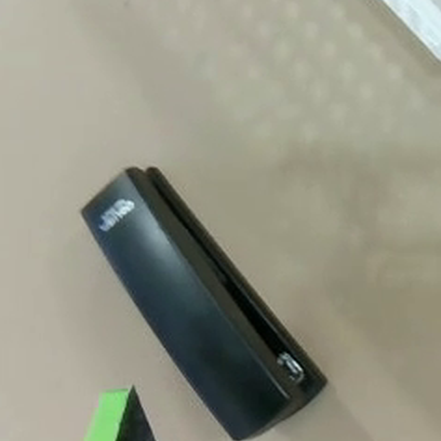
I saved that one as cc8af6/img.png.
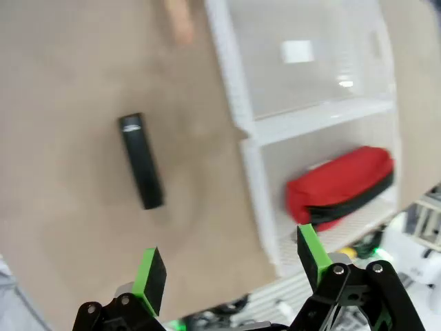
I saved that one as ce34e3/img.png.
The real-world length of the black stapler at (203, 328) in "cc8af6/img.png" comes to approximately 11.2 cm.
